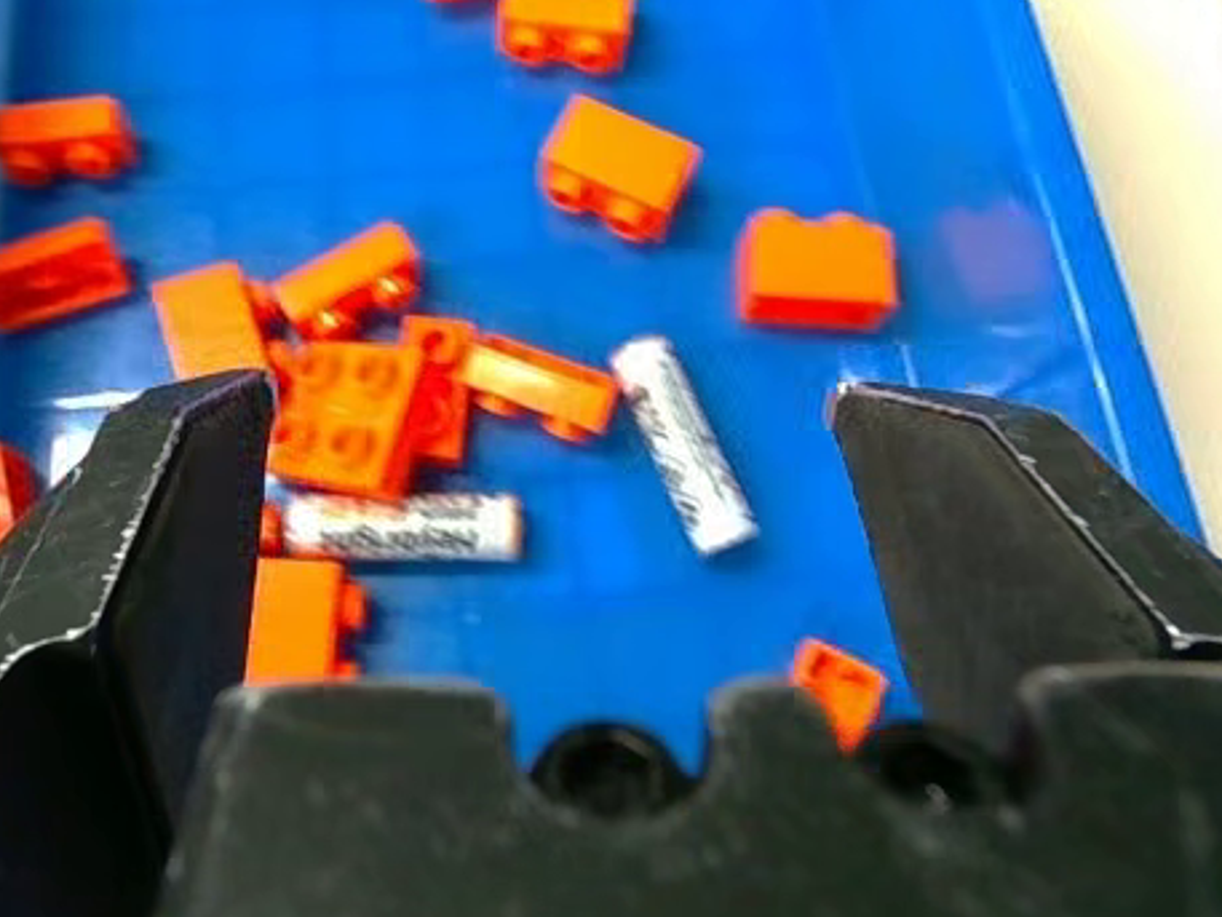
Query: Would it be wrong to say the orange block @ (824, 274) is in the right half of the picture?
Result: No
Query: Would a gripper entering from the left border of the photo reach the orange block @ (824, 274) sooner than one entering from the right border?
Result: No
